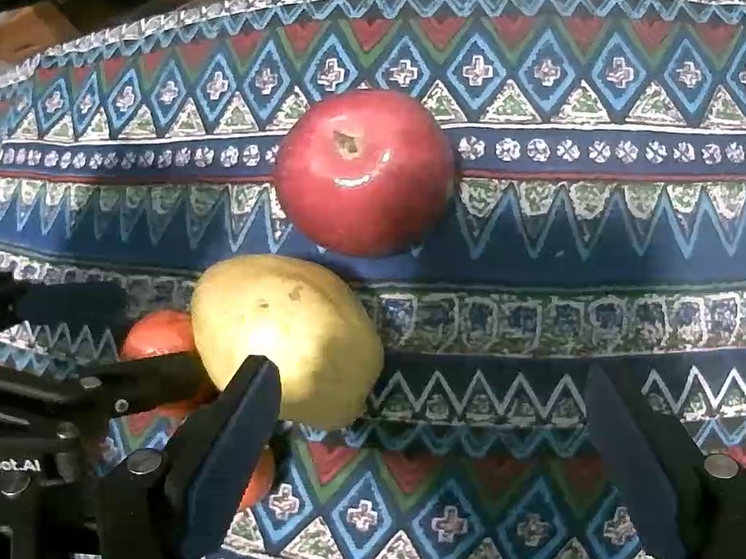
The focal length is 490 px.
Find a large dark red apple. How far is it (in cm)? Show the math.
Location: (365, 169)
Edges: (312, 240), (419, 103)
Span in pixels = √((419 − 312)² + (240 − 103)²) = 174 px
True span ≈ 6.5 cm
Distance = focal length × true span ÷ span in pixels = 490 × 6.5 ÷ 174 = 18.3 cm
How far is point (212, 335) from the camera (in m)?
0.158
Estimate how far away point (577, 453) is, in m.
0.178
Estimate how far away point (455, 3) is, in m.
0.227
